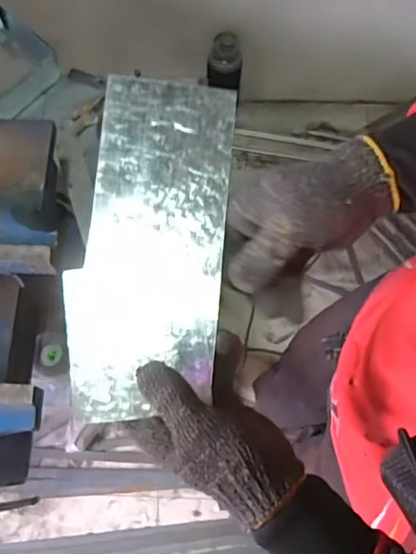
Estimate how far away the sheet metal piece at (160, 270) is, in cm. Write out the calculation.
Edge pixels: (160, 79), (130, 420)
True size ≈ 25.6 cm
Size in the image = √((160 - 130)² + (420 - 79)²) = 342 px
Focal length ≈ 520 px
Distance = focal length · true size / size in the image = 520 · 25.6 / 342 = 38.9 cm
